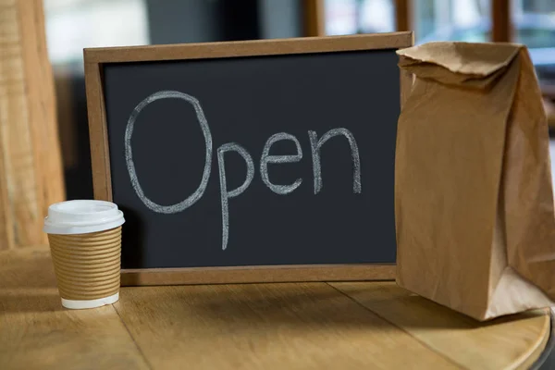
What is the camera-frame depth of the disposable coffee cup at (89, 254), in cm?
132.1
